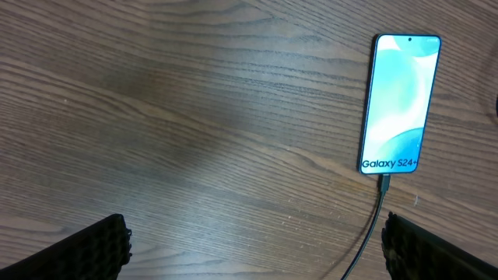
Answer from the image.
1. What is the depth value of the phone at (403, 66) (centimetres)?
27.2 centimetres
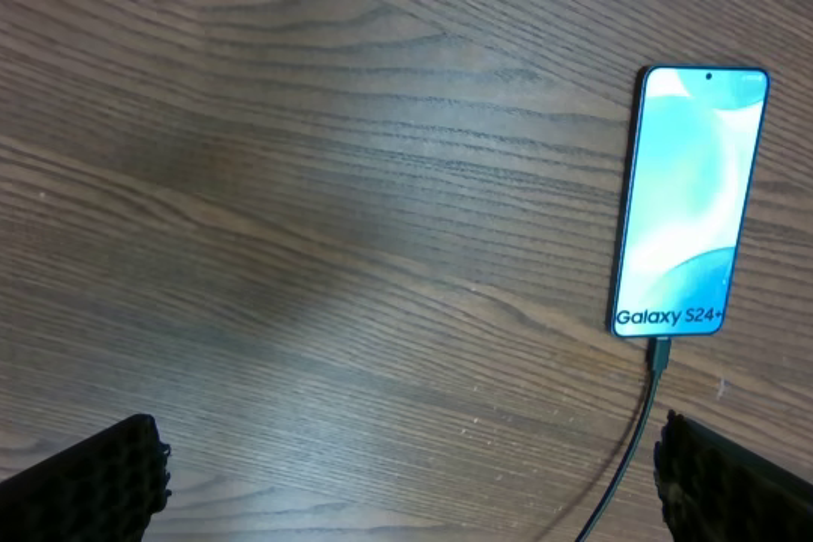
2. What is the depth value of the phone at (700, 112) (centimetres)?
27.0 centimetres
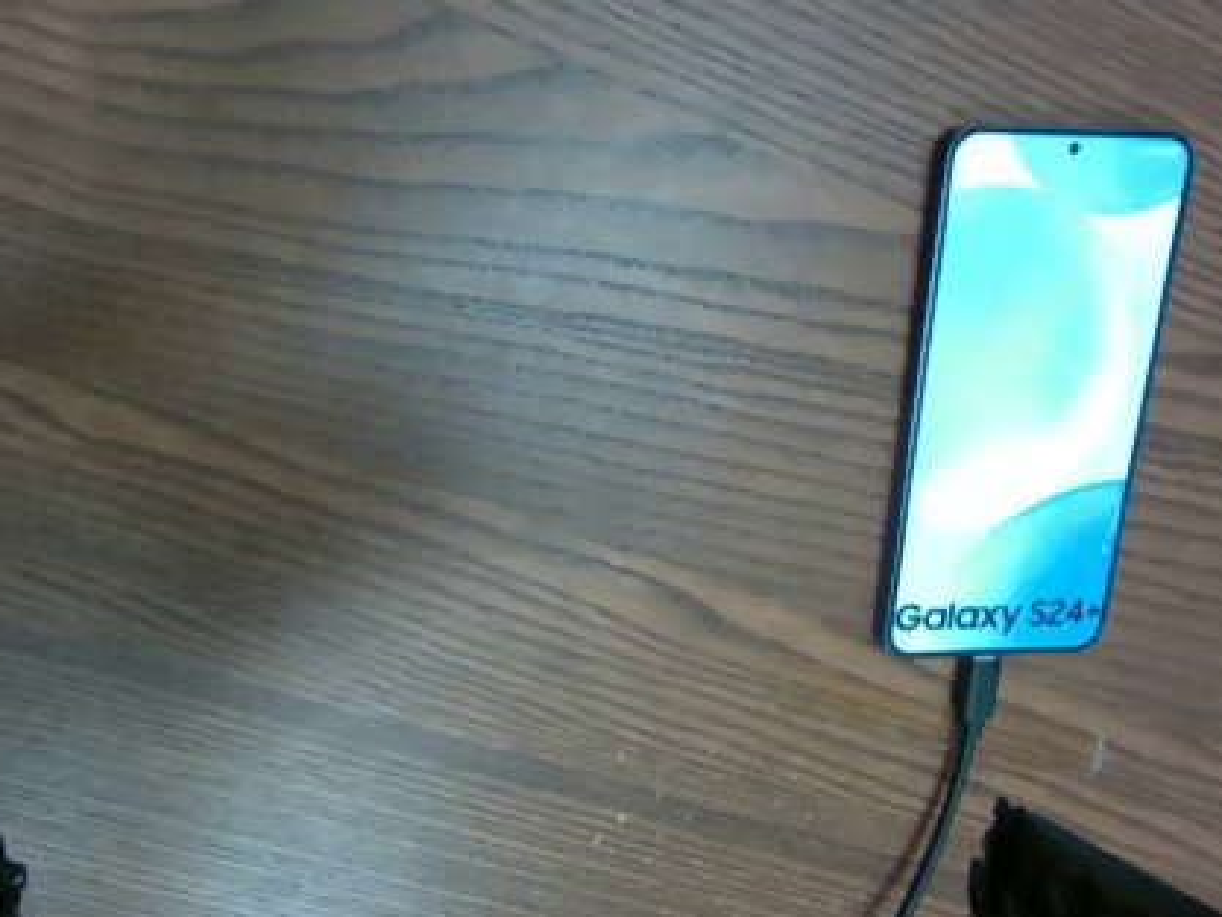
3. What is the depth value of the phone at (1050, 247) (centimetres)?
27.2 centimetres
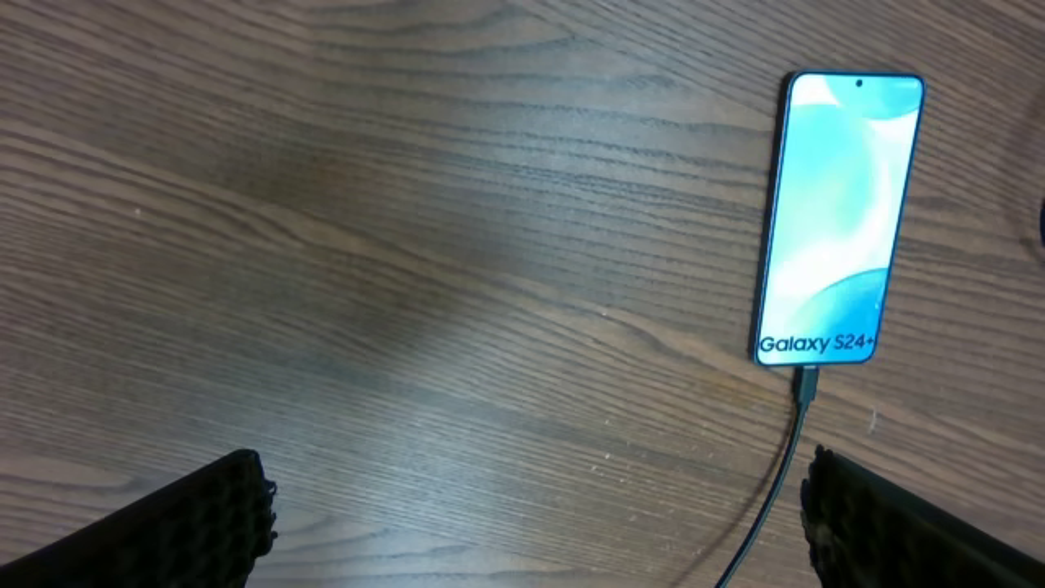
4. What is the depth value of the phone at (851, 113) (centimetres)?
26.9 centimetres
